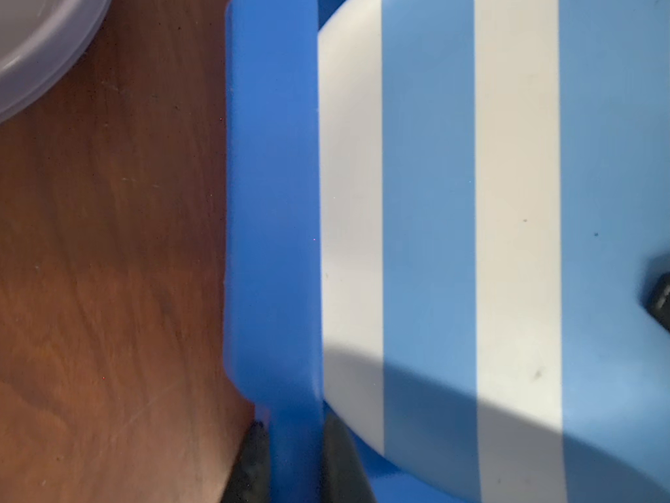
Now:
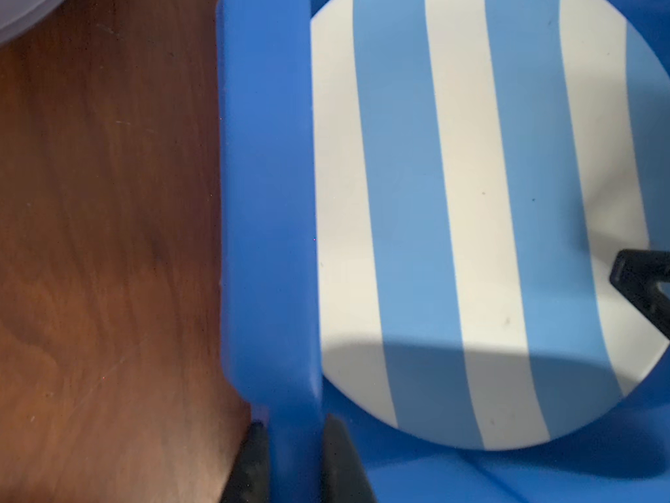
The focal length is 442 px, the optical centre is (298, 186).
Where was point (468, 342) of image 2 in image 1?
[483, 390]
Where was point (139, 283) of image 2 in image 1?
[147, 341]
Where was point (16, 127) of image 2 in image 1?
[23, 190]
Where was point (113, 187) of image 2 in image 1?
[120, 245]
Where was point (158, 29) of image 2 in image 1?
[162, 83]
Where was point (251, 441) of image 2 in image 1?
on the gripper
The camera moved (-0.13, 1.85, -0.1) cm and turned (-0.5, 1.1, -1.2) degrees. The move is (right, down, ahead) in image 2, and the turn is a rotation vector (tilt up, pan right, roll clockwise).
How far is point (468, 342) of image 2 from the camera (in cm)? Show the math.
In image 1: (483, 390)
Lens distortion: small, but non-square pixels can throw off triangulation
Depth ≈ 18.5 cm
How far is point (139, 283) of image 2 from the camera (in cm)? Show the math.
In image 1: (147, 341)
Lens distortion: small, but non-square pixels can throw off triangulation
Depth ≈ 17.5 cm
